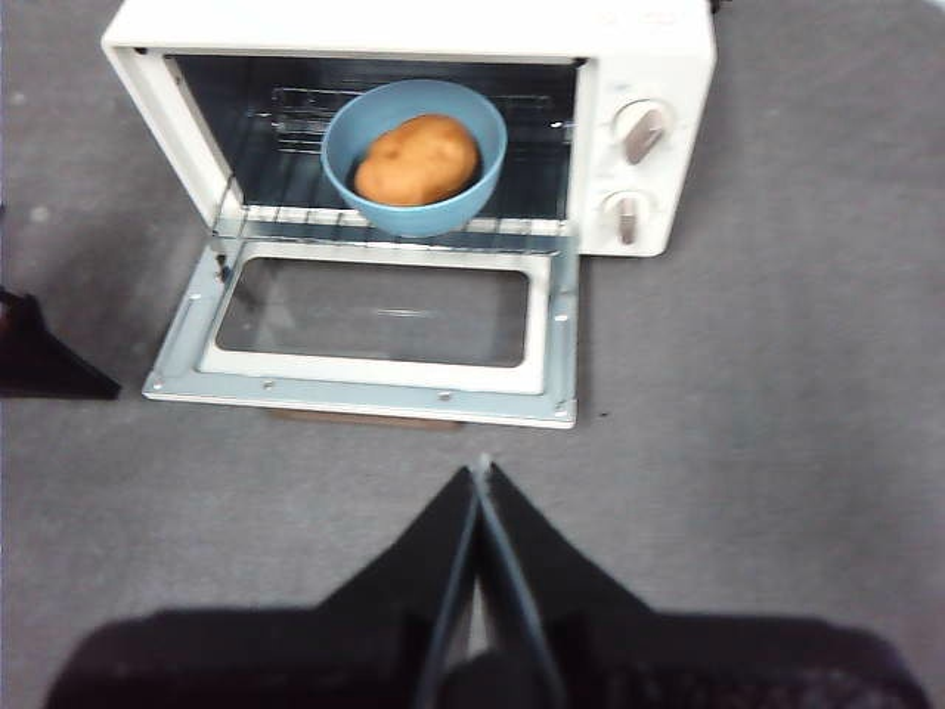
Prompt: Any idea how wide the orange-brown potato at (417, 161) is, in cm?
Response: About 5.6 cm.

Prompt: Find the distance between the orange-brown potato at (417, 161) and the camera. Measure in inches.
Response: About 16.7 in.

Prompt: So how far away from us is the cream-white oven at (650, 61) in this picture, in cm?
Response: About 36.9 cm.

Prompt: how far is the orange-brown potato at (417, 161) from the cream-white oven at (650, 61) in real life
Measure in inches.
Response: About 5.9 in.

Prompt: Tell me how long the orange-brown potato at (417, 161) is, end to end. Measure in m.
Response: About 0.086 m.

